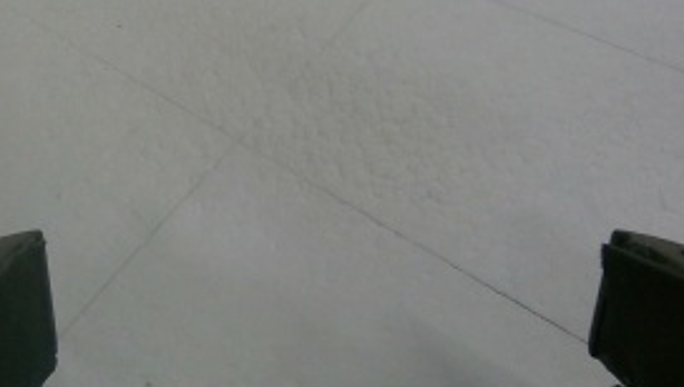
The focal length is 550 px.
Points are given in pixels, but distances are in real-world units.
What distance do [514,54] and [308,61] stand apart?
65 millimetres

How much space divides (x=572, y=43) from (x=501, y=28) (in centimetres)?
2.2

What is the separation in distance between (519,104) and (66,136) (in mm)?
139

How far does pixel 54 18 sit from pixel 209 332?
0.442 ft

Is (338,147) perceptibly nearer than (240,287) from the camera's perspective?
No

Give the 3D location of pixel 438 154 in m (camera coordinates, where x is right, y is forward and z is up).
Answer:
(0.027, 0.162, 0.011)

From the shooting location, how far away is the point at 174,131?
16.5 cm

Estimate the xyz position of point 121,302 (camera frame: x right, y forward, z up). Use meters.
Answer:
(-0.058, 0.138, -0.029)

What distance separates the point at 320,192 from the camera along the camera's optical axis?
0.510 ft

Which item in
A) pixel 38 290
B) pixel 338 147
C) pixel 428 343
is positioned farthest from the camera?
pixel 338 147

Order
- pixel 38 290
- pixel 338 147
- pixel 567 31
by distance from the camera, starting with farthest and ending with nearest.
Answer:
pixel 567 31 → pixel 338 147 → pixel 38 290

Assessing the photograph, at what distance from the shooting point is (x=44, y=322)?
3.17 inches

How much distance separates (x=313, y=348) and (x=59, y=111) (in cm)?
11.2

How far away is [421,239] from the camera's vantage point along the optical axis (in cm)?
14.9

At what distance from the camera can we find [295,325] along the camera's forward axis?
136 mm

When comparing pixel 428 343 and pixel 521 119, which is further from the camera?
pixel 521 119

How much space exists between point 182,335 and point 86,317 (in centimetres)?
2.7

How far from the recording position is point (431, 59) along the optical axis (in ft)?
0.591

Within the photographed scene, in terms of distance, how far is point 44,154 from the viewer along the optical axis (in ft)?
0.526

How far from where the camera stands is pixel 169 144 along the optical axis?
6.41 inches

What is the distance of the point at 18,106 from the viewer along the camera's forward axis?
0.557ft

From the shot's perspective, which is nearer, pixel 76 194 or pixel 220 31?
pixel 76 194

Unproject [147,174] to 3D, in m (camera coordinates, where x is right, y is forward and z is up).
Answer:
(-0.058, 0.157, 0.006)
